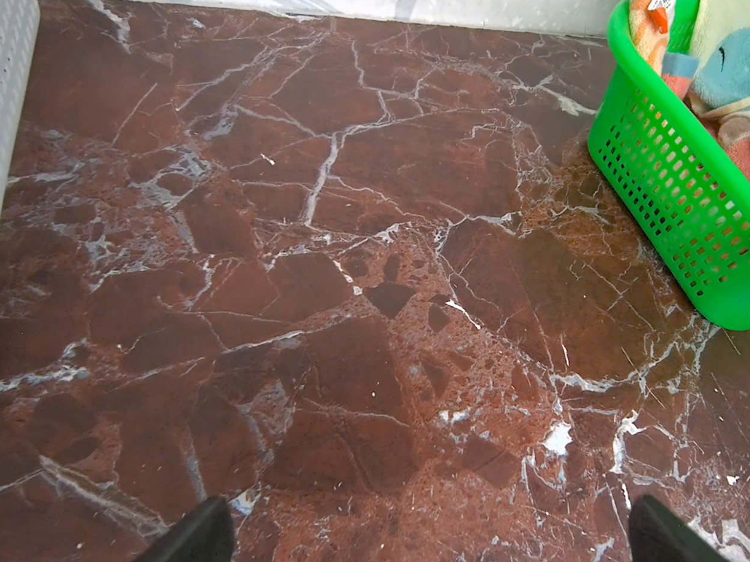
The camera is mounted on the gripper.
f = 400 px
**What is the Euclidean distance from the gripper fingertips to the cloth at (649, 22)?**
I estimate 320 mm.

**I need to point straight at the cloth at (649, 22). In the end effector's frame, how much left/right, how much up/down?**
The gripper should go 152 mm right and 118 mm up.

